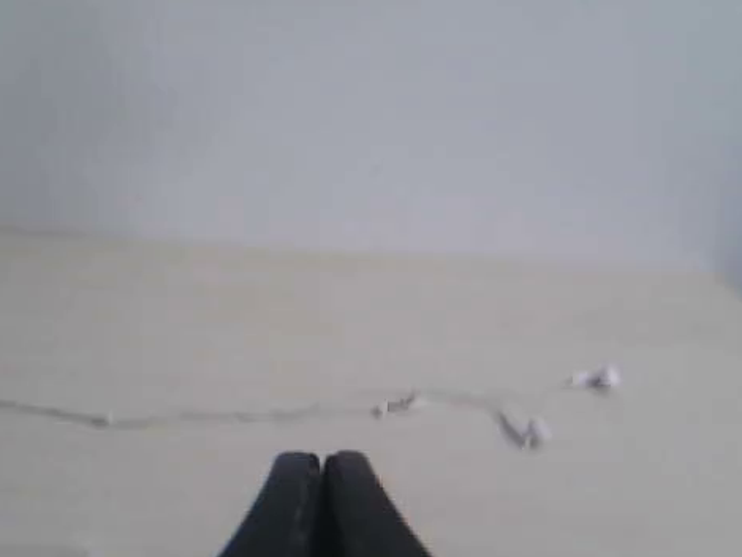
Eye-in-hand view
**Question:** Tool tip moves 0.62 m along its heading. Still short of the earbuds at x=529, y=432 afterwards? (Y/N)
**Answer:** N

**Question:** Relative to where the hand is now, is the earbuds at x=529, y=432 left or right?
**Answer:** right

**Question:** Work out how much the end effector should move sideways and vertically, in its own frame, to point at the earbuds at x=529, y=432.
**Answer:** 0.138 m to the right, then 0.183 m down

